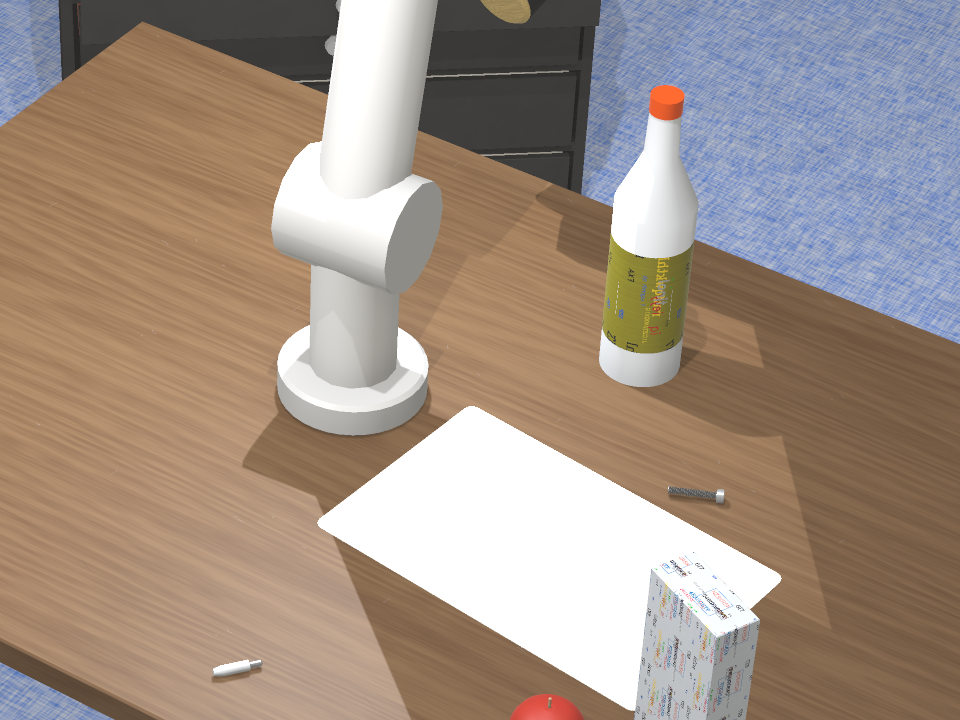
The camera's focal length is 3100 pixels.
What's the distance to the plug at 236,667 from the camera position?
8.4 feet
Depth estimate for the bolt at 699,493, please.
9.0 feet
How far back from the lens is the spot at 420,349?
9.3 feet
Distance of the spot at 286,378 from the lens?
9.2 feet
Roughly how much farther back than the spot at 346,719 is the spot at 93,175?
1.9 feet
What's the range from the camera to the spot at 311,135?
10.4 feet
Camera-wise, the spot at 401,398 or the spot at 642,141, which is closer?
the spot at 401,398
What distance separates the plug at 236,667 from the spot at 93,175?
2.4 feet
